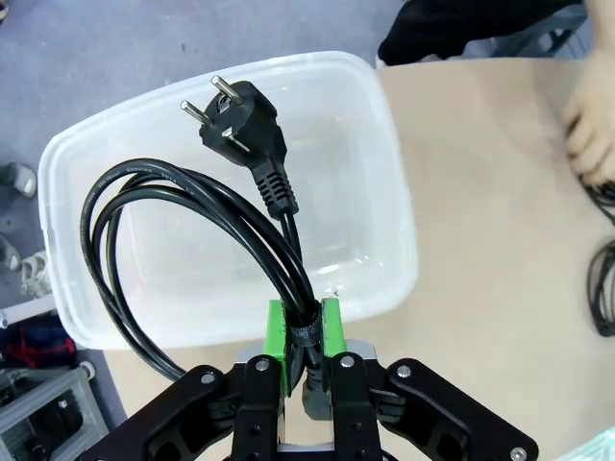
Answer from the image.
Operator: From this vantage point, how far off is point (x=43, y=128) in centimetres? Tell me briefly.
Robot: 131.2 cm from the camera.
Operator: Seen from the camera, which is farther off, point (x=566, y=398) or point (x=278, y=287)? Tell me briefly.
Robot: Point (x=566, y=398) is more distant.
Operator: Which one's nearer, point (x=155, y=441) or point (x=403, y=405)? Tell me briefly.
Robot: Point (x=155, y=441) is closest.
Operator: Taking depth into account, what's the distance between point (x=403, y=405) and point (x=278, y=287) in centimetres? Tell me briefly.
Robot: Around 6.8 cm.
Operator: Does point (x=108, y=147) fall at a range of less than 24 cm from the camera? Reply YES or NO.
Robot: NO
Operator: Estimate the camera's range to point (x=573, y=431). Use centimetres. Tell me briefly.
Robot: I'd say 36.2 cm.
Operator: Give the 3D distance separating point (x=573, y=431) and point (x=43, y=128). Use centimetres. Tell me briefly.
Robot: 213.1 cm
